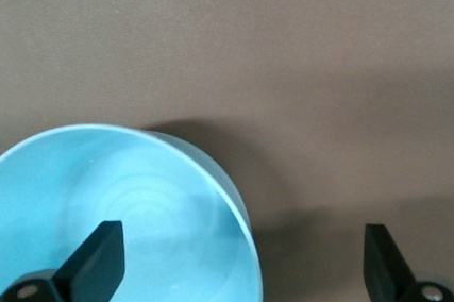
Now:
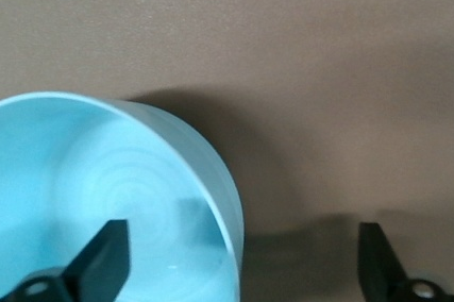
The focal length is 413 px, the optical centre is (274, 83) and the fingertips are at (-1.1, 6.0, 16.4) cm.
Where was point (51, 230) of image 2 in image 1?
[62, 248]
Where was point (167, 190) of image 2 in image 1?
[178, 211]
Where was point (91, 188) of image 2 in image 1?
[105, 211]
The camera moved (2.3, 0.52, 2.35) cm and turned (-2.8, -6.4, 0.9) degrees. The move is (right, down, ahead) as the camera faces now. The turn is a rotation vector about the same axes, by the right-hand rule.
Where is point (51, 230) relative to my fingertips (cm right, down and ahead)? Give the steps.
Match in image 1: (62, 248)
Lens distortion: small
Corrected for the turn = (62, 248) rotated by (2.8, 6.4, -0.9) degrees = (123, 221)
Parallax in x = 123 − 51 = 72 px
Pixels from centre = 123 − 274 = -151 px
Depth = (focal length × move right − pixels from centre × move ahead) ÷ parallax = (413 × 2.3 − (-151) × 2.35) ÷ 72 = (949.9 − (-354.85)) ÷ 72 = 1304.75 ÷ 72 = 18.1 cm
Right of the camera = (x − centre x) × depth ÷ focal length = (51 − 274) × 18.1 ÷ 413 = -9.8 cm
Down from the camera = (y − centre y) × depth ÷ focal length = (230 − 83) × 18.1 ÷ 413 = 6.4 cm
Offset = (right, down, depth) − fingertips = (-9.8, 6.4, 18.1) − (-1.1, 6.0, 16.4) = (-8.7, 0.4, 1.7) cm
Between the fingers? no
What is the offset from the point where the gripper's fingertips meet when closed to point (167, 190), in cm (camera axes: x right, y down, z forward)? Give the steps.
Match in image 1: (178, 211)
Lens distortion: small
Corrected for the turn = (178, 211) rotated by (2.8, 6.4, -0.9) degrees = (228, 188)
Parallax in x = 228 − 167 = 61 px
Pixels from centre = 228 − 274 = -46 px
Depth = (focal length × move right − pixels from centre × move ahead) ÷ parallax = (413 × 2.3 − (-46) × 2.35) ÷ 61 = (949.9 − (-108.1)) ÷ 61 = 1058 ÷ 61 = 17.3 cm
Right of the camera = (x − centre x) × depth ÷ focal length = (167 − 274) × 17.3 ÷ 413 = -4.5 cm
Down from the camera = (y − centre y) × depth ÷ focal length = (190 − 83) × 17.3 ÷ 413 = 4.5 cm
Offset = (right, down, depth) − fingertips = (-4.5, 4.5, 17.3) − (-1.1, 6.0, 16.4) = (-3.4, -1.5, 0.9) cm
Between the fingers? maybe
